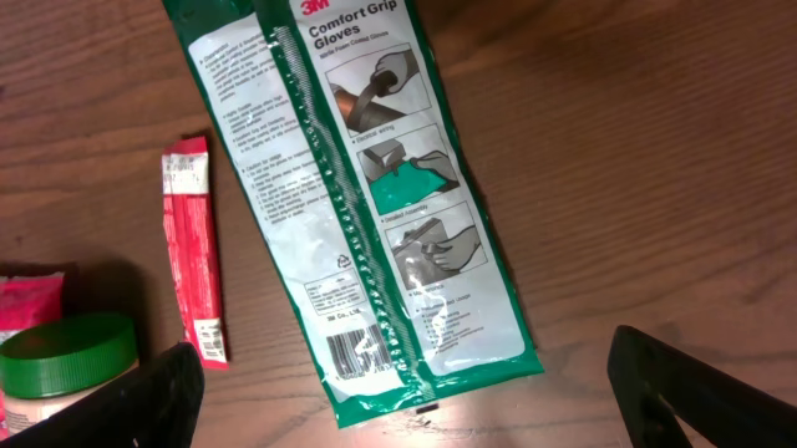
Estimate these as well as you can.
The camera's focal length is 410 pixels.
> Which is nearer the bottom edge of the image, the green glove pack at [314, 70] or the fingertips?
the fingertips
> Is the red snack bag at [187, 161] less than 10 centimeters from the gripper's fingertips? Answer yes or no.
no
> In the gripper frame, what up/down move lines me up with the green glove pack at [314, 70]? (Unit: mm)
55 millimeters up
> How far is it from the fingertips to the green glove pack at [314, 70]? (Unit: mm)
182 millimeters
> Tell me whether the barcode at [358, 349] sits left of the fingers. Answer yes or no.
yes
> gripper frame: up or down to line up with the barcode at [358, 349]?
down
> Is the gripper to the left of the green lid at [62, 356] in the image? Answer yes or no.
no
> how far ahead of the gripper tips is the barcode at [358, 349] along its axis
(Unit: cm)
12.6 centimeters
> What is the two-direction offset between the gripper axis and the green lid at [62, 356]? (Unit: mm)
188 millimeters left / 92 millimeters down
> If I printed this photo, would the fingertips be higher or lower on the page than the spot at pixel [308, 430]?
higher
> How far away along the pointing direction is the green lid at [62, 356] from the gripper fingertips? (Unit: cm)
10.1 centimeters
